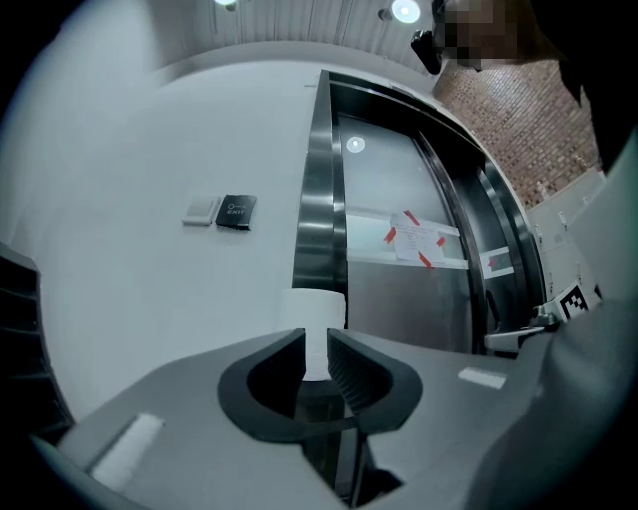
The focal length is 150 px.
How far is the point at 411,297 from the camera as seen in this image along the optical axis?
1.718ft

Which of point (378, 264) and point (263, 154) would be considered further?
point (378, 264)

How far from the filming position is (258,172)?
0.37 metres

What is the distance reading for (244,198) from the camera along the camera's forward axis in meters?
0.34

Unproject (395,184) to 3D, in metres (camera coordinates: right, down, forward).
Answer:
(0.410, -0.378, 0.713)

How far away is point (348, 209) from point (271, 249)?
1.331ft

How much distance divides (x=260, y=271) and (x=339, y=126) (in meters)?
1.10

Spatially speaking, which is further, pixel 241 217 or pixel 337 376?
pixel 241 217

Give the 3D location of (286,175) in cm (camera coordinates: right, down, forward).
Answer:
(-9.0, -22.0, 38.3)

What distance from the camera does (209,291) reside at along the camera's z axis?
0.27 metres

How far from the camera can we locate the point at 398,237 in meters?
0.60

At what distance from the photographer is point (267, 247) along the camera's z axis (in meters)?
0.32

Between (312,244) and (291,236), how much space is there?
0.07m

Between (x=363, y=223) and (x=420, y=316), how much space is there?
0.44m

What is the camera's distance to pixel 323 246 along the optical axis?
0.940ft

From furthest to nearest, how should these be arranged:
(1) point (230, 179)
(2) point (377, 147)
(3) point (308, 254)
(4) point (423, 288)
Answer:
(2) point (377, 147), (4) point (423, 288), (1) point (230, 179), (3) point (308, 254)

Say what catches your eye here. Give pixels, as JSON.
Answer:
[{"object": "roll", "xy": [319, 311]}]

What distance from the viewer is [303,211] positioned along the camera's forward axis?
30.6cm
